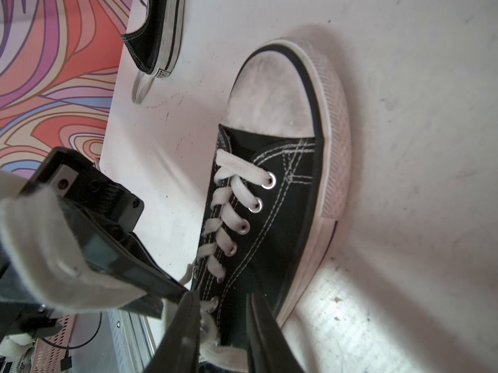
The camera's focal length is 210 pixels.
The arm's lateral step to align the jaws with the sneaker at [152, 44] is 9.6 centimeters left.
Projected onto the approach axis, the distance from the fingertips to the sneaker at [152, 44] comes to 24.7 centimeters.
